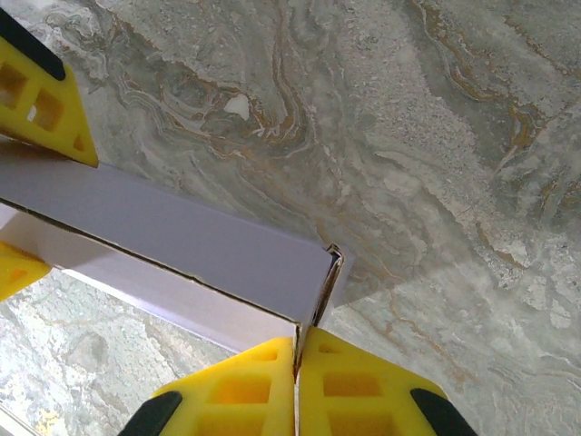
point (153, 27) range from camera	0.29 m.
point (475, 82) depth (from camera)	0.24 m.
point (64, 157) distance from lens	0.12 m.
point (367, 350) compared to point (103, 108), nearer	Point (367, 350).
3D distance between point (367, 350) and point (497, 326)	0.08 m.
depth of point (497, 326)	0.22 m.
